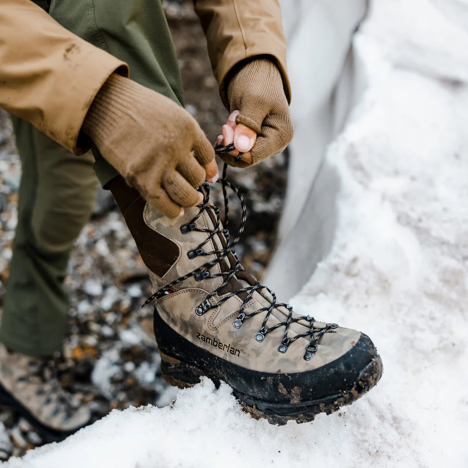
### The tan fingerless glove near (150, 144): how wide?
a: 0.05m
b: 0.10m
b

### distance camera the black rubber sole near (275, 409)
a: 3.09m
b: 1.90m
c: 1.17m
d: 0.72m
d

